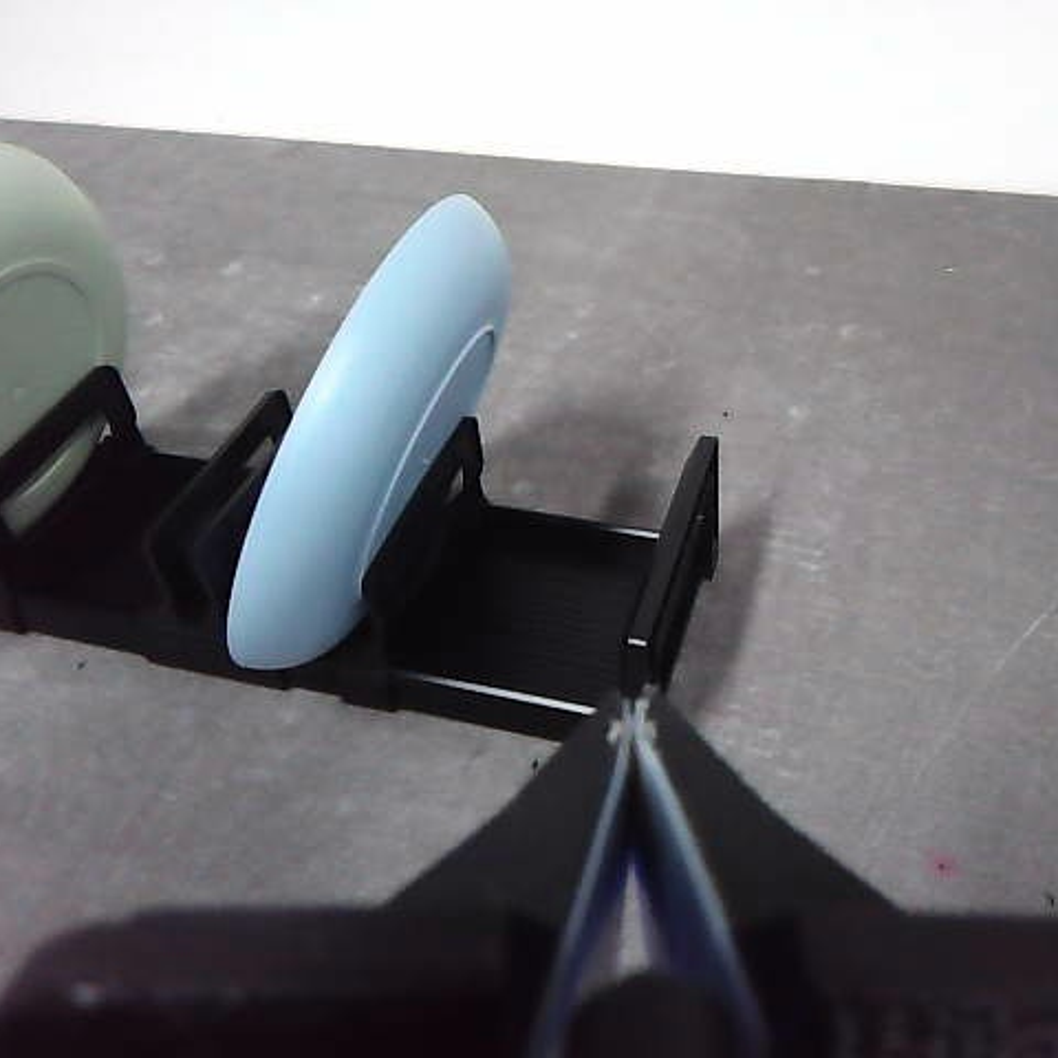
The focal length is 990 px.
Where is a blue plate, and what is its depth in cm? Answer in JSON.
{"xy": [404, 369], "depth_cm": 31.0}
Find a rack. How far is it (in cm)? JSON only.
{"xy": [512, 618], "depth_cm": 45.0}
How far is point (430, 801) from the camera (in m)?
0.39
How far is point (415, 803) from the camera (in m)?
0.39
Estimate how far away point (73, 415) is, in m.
0.47
